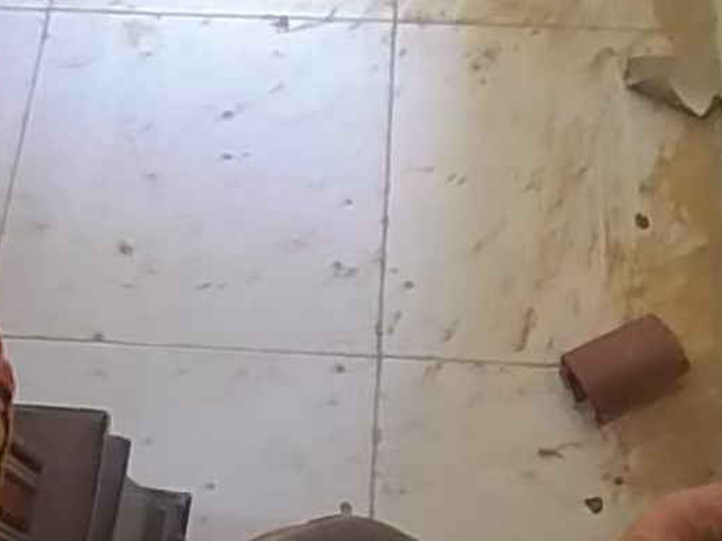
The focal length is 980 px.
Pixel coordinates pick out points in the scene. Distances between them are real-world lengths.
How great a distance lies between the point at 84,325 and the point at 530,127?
1.605 ft

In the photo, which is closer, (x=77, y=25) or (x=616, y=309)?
(x=616, y=309)

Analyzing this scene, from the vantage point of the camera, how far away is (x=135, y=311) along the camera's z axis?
952 millimetres

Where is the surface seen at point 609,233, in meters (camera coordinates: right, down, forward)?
(0.246, -0.036, 0.982)

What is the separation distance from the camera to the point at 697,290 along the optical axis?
95.4 centimetres

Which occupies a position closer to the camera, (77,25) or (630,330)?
(630,330)

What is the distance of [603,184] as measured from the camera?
99.8cm

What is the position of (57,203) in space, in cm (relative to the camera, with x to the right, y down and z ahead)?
(-31.2, -6.9, 100.0)

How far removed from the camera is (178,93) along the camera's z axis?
1.052 metres

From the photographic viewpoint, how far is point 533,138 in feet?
3.307

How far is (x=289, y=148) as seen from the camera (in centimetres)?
101.6

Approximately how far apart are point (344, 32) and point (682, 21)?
15.03 inches

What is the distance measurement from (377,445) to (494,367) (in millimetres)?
133

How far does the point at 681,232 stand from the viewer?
97.9 cm

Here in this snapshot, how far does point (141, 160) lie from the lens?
1.015 m

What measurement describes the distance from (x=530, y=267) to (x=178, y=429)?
0.373 m

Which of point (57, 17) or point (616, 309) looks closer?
point (616, 309)

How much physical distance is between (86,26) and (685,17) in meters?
0.668

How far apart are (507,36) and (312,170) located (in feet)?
0.873

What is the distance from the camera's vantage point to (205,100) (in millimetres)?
1041

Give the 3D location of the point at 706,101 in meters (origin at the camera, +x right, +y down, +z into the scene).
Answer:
(0.356, -0.175, 1.025)
